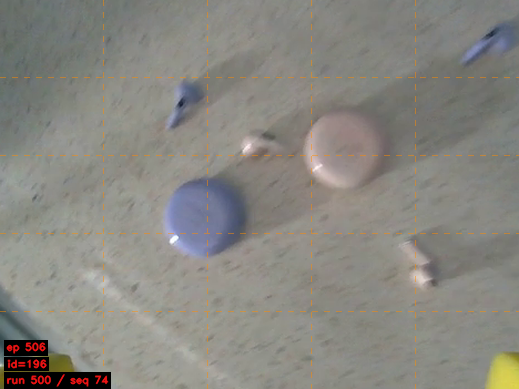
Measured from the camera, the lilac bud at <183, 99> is 0.287 m away.
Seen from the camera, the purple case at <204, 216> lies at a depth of 0.275 m.
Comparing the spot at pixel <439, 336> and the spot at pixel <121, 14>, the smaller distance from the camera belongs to the spot at pixel <439, 336>.
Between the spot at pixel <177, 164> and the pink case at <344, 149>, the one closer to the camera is the pink case at <344, 149>.
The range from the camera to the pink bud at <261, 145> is 0.278 m.
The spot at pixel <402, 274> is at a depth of 0.261 m.
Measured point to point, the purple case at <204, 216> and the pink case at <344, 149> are 0.096 m apart.
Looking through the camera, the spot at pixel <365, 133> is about 0.253 m away.
